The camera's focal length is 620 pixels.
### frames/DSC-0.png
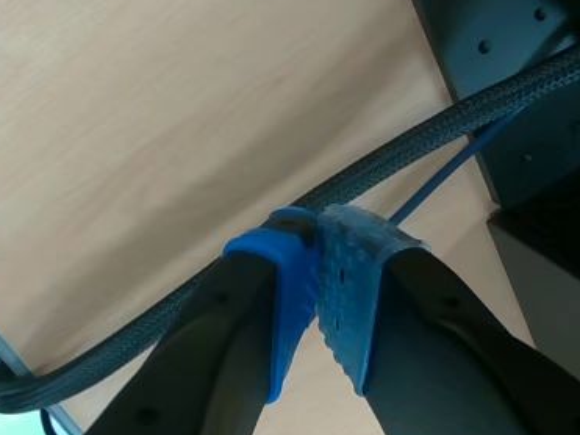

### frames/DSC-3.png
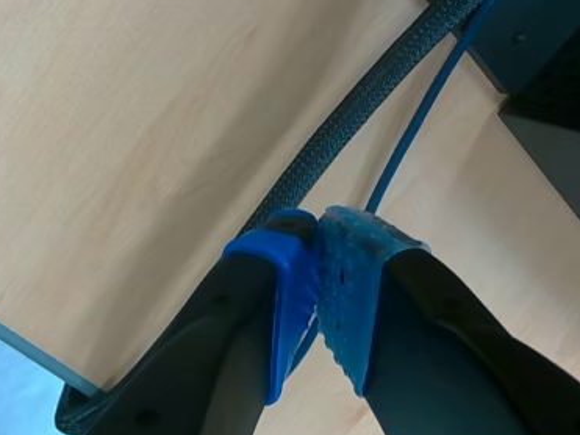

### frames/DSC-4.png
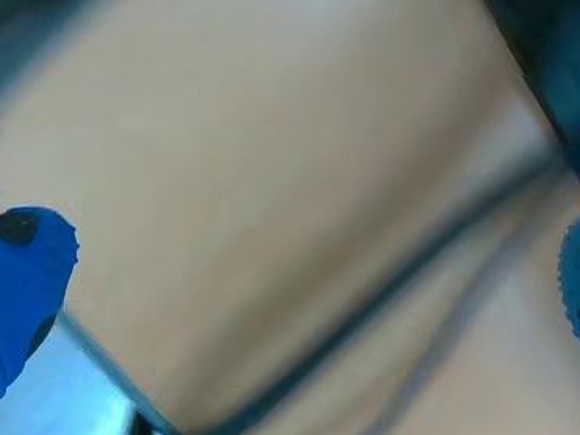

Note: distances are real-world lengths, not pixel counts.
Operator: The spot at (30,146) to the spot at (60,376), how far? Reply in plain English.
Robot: Approximately 83.6 cm.
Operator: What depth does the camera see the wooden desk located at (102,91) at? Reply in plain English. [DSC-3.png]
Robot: Estimated at 25.0 cm.
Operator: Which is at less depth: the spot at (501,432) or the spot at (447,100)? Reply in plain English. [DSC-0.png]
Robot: The spot at (501,432) is nearer the lens.
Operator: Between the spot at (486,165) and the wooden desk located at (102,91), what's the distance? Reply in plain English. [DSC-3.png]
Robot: They're about 19.1 cm apart.
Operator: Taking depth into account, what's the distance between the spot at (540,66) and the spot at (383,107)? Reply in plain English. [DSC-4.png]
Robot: 7.8 cm or so.
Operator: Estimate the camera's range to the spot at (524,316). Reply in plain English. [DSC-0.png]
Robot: Depth: 34.2 cm.
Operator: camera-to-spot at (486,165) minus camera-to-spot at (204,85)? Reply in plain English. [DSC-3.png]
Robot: 5.5 cm, approximately.
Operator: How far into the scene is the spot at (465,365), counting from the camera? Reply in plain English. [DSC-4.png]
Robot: I'd say 32.2 cm.
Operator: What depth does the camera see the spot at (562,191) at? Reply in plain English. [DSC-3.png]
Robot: The camera is 32.7 cm from the spot at (562,191).
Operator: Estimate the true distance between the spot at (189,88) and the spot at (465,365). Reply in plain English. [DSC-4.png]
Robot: About 19.6 cm apart.
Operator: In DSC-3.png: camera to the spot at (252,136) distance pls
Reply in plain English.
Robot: Roughly 27.5 cm from the viewpoint.
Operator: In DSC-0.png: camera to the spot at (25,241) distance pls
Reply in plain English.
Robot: I'd estimate 26.3 cm.
